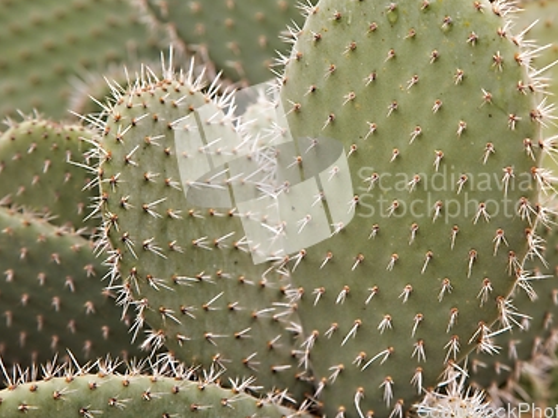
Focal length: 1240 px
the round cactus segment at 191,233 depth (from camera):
72.2 cm
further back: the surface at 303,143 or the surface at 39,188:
the surface at 39,188
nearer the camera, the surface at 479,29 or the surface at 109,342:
the surface at 479,29
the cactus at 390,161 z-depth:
69.3 cm
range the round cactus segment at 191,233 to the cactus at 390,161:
12.5 cm
